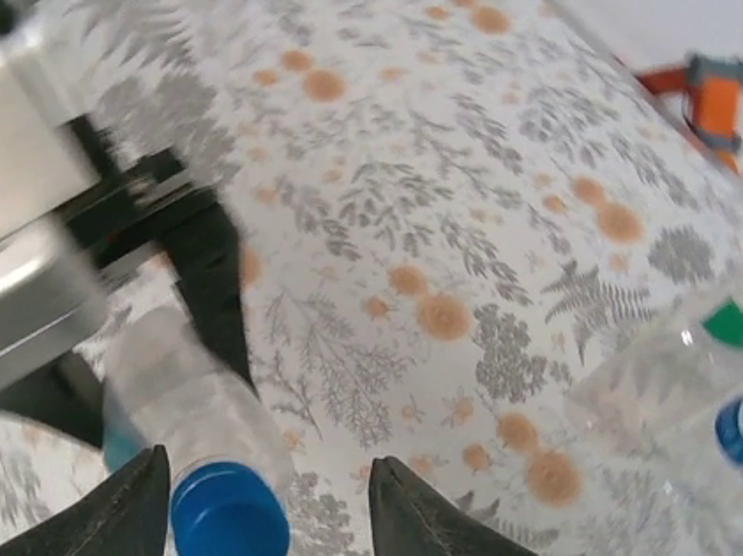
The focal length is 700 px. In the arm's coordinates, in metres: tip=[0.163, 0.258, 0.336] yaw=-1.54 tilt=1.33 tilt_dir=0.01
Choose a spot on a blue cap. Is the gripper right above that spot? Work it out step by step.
Blue cap: at (228, 518)
Going straight down, the gripper lands at: (261, 513)
Gap right in the picture ≈ -0.009 m
Gap up in the picture ≈ -0.002 m
Picture right, in the arm's axes = (cos(yaw), sin(yaw)) = (cos(-1.54), sin(-1.54)) = (0.031, -1.000)
Picture up, in the arm's axes = (-sin(yaw), cos(yaw)) = (1.000, 0.031)
Move = gap right × picture right + gap up × picture up = -0.009 × (0.031, -1.000) + (-0.002) × (1.000, 0.031) = (-0.002, 0.009) m
Goal = tip + move = (0.163, 0.258) + (-0.002, 0.009) = (0.161, 0.267) m
Distance to move = √((-0.002)² + 0.009²) = 0.009 m
Lined up (within 0.02 m)? 0.009 < 0.02, so yes
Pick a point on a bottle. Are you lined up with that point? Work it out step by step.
Bottle: at (694, 355)
Going straight down, the gripper lands at: (261, 513)
Gap right in the picture ≈ 0.255 m
Gap up in the picture ≈ 0.142 m
Picture right, in the arm's axes = (cos(yaw), sin(yaw)) = (cos(-1.54), sin(-1.54)) = (0.031, -1.000)
Picture up, in the arm's axes = (-sin(yaw), cos(yaw)) = (1.000, 0.031)
Move = gap right × picture right + gap up × picture up = 0.255 × (0.031, -1.000) + 0.142 × (1.000, 0.031) = (0.150, -0.251) m
Goal = tip + move = (0.163, 0.258) + (0.150, -0.251) = (0.313, 0.007) m
Distance to move = √(0.150² + (-0.251)²) = 0.292 m
Lined up (within 0.02 m)? 0.292 ≥ 0.02, so no
